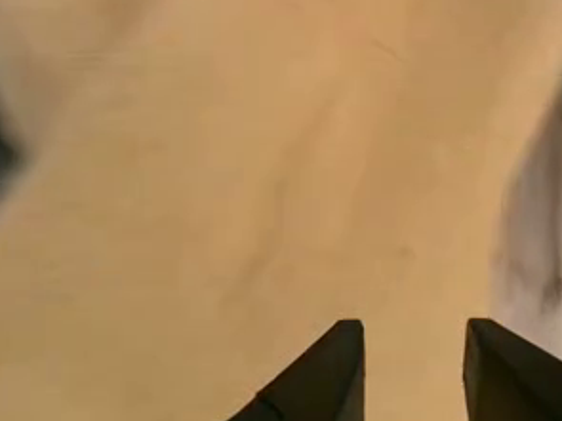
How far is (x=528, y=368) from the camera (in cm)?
7.9

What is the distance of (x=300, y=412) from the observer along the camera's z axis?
69 millimetres

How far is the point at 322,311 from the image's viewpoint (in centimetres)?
20.6

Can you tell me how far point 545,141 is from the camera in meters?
0.35

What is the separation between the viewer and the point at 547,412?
6.6cm

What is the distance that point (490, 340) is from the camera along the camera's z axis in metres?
0.09

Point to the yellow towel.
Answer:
(240,180)

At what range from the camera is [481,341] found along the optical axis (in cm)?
9.1
